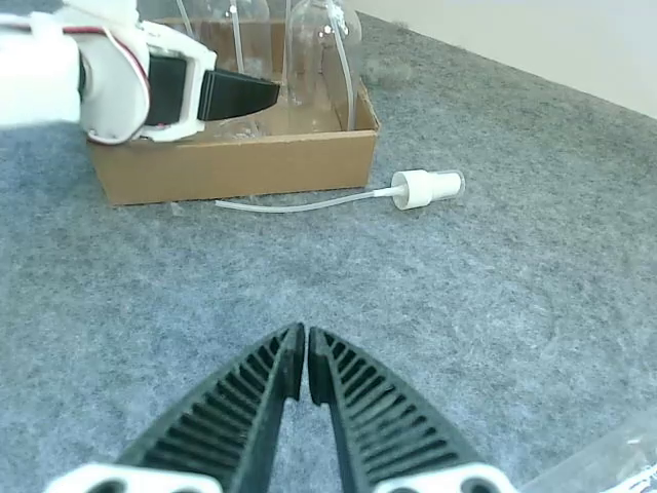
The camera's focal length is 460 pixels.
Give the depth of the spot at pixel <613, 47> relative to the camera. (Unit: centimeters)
36.1
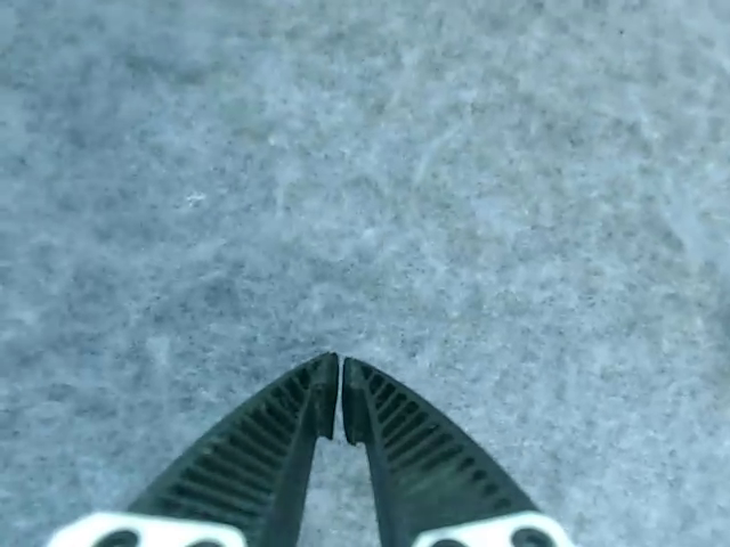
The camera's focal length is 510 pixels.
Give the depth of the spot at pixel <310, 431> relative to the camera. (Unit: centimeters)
10.8
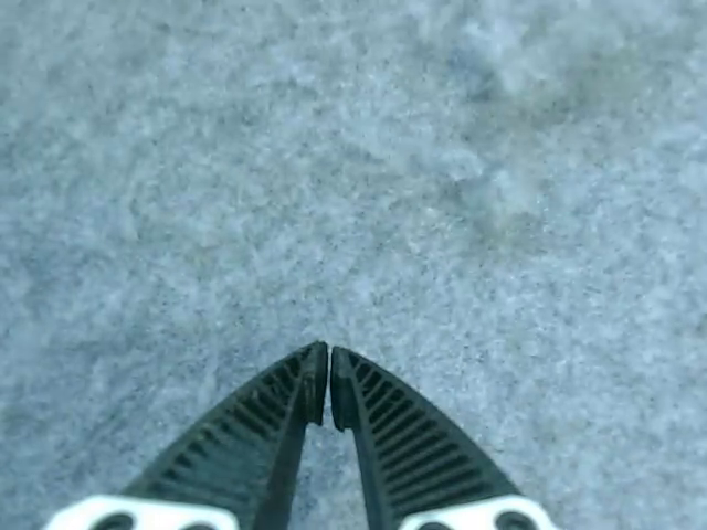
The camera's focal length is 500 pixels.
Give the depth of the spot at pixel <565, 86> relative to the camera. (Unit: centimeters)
15.1
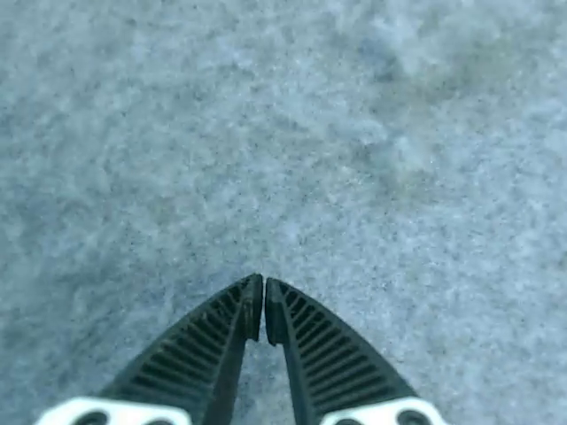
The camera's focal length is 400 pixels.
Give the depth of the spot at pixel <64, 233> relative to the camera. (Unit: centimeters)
14.7
